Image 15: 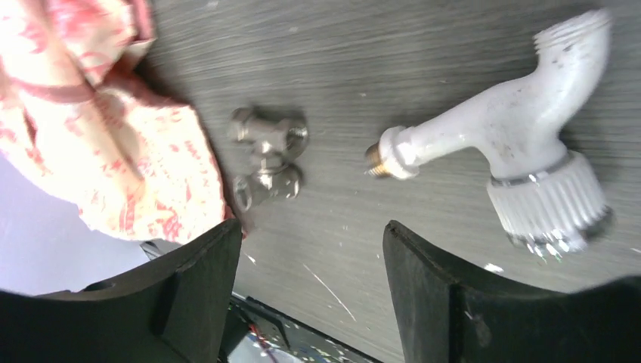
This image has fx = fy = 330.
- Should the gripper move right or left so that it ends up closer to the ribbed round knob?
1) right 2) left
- 1) right
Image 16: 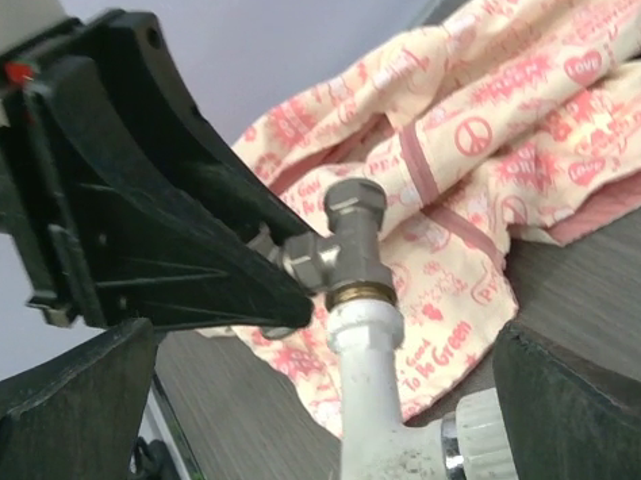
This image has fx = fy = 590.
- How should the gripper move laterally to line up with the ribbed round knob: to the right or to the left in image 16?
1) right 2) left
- 1) right
